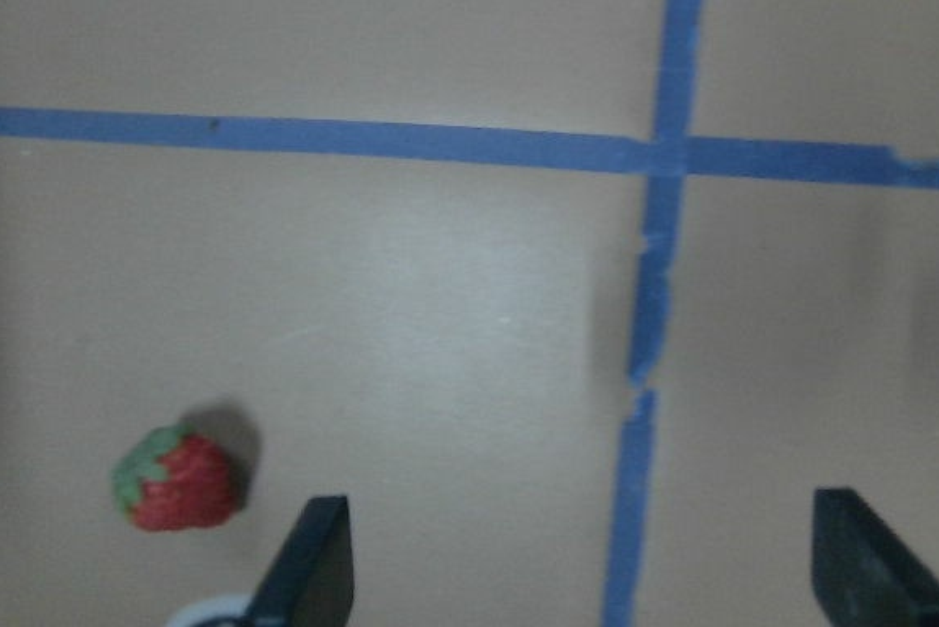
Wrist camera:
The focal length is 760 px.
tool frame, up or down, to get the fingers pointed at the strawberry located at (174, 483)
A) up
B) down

B

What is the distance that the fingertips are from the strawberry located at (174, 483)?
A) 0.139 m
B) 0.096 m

A

